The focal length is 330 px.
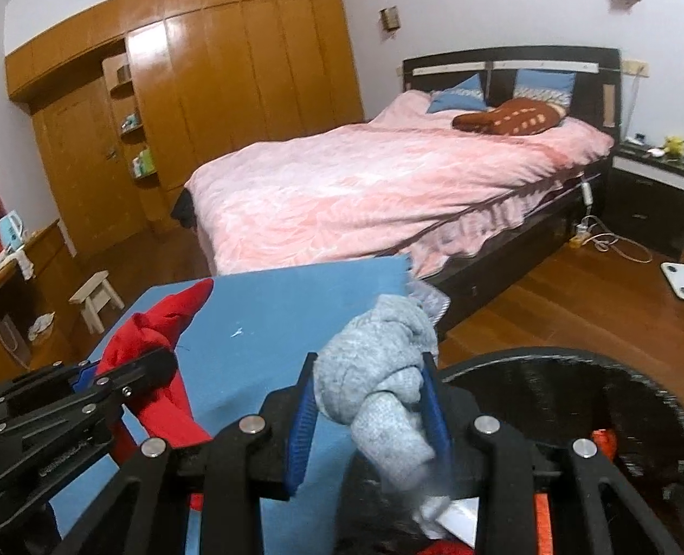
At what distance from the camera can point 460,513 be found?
0.233 m

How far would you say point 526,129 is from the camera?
4.222 ft

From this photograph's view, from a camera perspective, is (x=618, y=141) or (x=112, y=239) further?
(x=112, y=239)

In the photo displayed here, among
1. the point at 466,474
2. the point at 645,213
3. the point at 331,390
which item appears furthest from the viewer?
the point at 645,213

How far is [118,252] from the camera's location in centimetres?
285.3

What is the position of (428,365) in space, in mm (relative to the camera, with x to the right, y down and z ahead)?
(28, 28, 102)

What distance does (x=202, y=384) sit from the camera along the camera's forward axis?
15.79 inches

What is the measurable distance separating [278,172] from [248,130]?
2137 mm

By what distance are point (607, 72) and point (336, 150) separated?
1.629m

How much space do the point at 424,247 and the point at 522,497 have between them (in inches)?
34.90

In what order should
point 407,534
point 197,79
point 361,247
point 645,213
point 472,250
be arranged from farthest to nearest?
point 197,79 > point 645,213 > point 472,250 > point 361,247 > point 407,534

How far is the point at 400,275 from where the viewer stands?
1.715 feet

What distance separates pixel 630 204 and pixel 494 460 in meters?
1.821

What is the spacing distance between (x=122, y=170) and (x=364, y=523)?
149.20 inches

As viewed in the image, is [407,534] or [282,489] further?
[407,534]

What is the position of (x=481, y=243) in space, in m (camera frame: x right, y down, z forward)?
(0.442, -0.111, 0.995)

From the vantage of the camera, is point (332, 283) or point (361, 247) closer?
point (332, 283)

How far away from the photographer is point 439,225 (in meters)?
0.903

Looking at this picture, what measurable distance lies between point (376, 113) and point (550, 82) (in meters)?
2.124

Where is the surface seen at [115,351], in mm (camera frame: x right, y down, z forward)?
(-124, 39, 147)

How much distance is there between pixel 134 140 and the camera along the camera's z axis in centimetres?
259.9

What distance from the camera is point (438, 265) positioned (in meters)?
0.942

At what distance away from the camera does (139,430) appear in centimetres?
34.1
